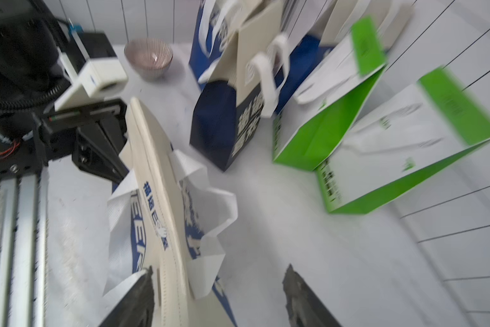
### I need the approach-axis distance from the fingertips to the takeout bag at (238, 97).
25.5cm

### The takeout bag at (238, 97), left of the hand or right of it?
Right

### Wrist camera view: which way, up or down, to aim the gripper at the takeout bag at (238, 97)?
Up

